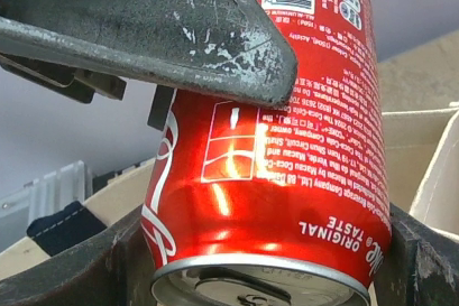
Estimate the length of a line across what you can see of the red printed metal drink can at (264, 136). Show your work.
Physical size ~ 5.9 cm
Opposite edges: (163, 136), (382, 136)
Size in the image = 382 - 163 = 219 px
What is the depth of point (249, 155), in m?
0.098
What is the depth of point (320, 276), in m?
0.095
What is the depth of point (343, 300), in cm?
11.2
